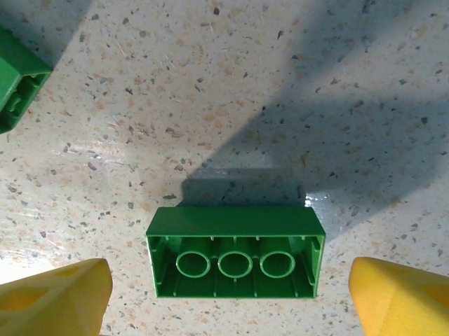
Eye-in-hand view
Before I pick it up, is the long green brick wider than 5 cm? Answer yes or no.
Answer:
no
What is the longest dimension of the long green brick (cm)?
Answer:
6.4
